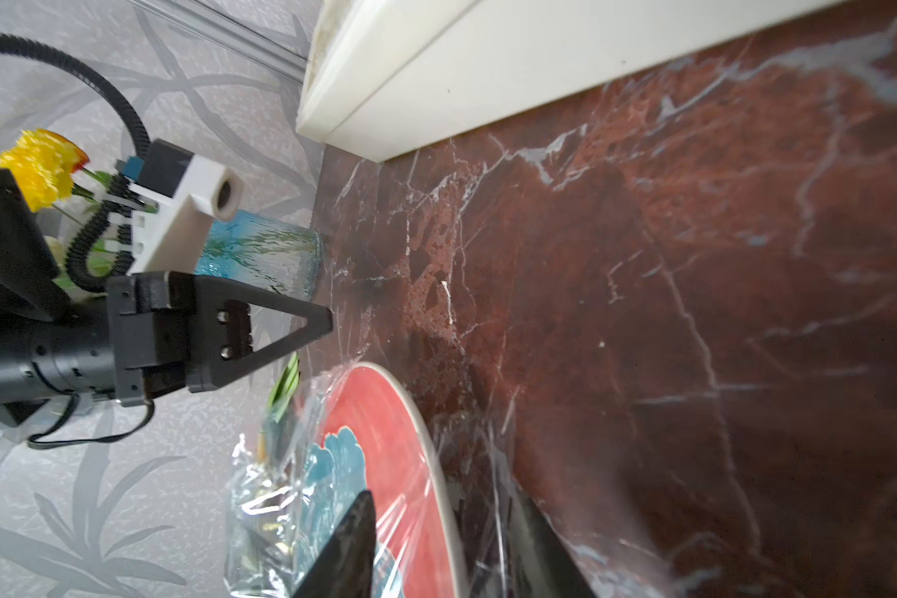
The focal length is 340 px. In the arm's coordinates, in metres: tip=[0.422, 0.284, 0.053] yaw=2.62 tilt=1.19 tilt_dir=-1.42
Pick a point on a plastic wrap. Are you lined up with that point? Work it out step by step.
Plastic wrap: at (340, 443)
Where the gripper would land, going straight down: (551, 493)
Error right in the image ~ -0.170 m
Error up in the image ~ 0.014 m
Image right, in the arm's axes = (cos(yaw), sin(yaw)) = (cos(2.62), sin(2.62)) = (-0.867, 0.498)
Image up, in the arm's axes = (-sin(yaw), cos(yaw)) = (-0.498, -0.867)
Move = error right * image right + error up * image up = -0.170 * (-0.867, 0.498) + 0.014 * (-0.498, -0.867) = (0.140, -0.097) m
New position = tip + move = (0.422, 0.284) + (0.140, -0.097) = (0.562, 0.187) m
Length of the move = sqrt(0.140**2 + (-0.097)**2) = 0.170 m
Lined up (within 0.02 m)? 0.170 >= 0.02, so no
